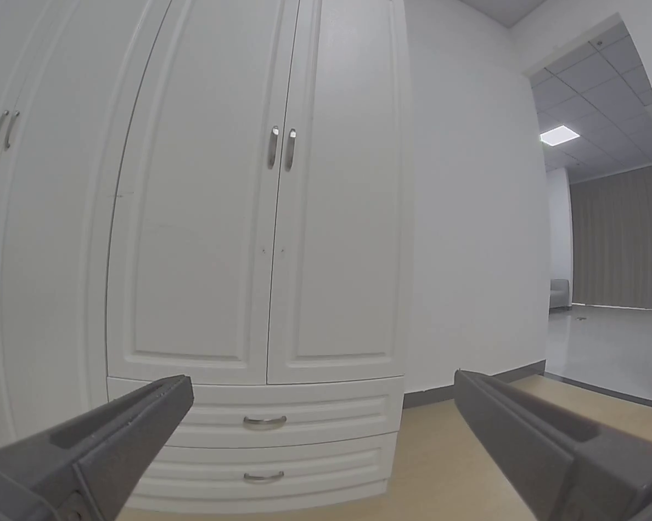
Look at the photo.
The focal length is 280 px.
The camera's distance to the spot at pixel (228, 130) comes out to 64.9 cm.
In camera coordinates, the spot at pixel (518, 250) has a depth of 170.7 cm.
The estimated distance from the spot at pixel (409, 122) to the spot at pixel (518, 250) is 142.2 cm.
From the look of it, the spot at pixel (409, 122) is 80.7 cm from the camera.
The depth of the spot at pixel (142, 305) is 59.3 cm.
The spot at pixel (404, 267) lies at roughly 79.5 cm from the camera.
